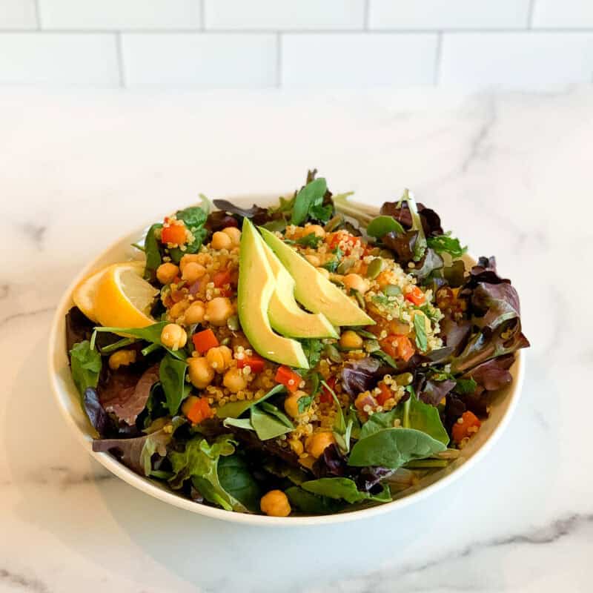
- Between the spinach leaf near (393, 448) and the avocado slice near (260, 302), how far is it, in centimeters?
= 9.6
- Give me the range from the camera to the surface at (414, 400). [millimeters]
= 581
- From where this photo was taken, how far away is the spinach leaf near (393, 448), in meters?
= 0.553
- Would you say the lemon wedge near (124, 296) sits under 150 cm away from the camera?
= yes
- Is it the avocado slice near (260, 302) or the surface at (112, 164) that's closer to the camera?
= avocado slice near (260, 302)
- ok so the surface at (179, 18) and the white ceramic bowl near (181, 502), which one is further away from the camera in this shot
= surface at (179, 18)
